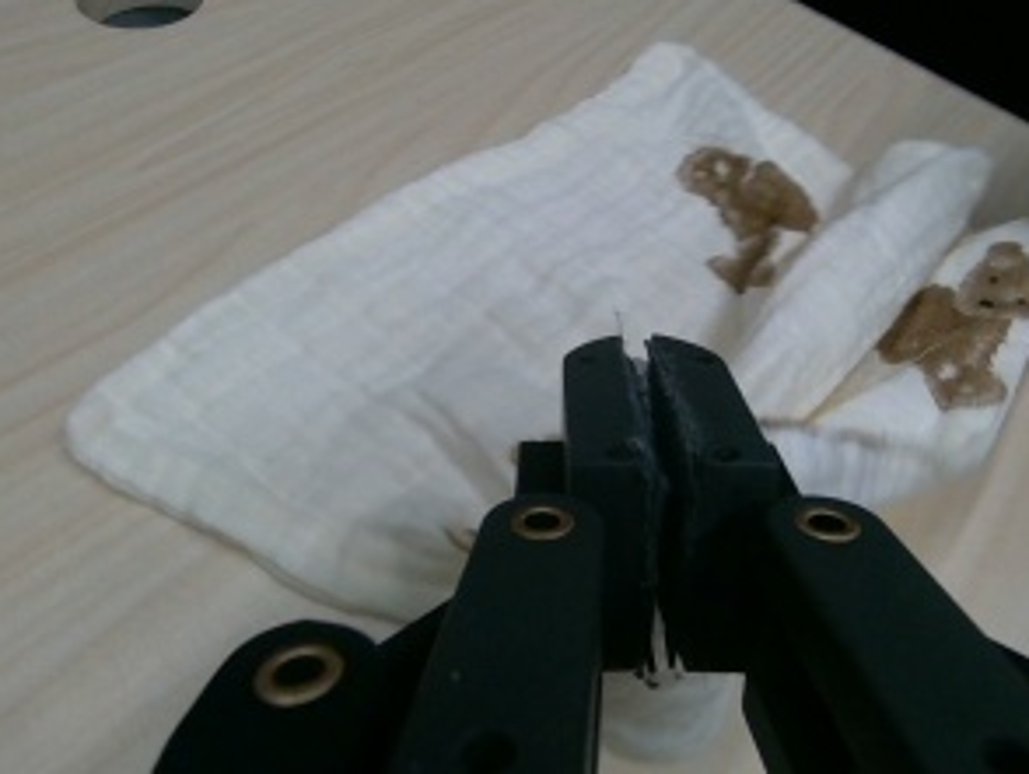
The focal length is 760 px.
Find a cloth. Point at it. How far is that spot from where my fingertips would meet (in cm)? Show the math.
Where the fingertips would meet: pixel (635, 404), depth ≈ 11.4 cm
Cloth: pixel (316, 422), depth ≈ 21.6 cm
Ahead = object depth - fingertip depth = 21.6 - 11.4 = 10.2 cm
Right of the fingertips ≈ -8.2 cm
Down from the fingertips ≈ 1.2 cm
Straight-line distance = √(ahead² + right² + down²) = √(10.2² + (-8.2)² + 1.2²) = 13.1 cm
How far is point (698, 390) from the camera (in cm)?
9.6
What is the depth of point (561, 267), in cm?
26.3
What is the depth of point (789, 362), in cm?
20.9
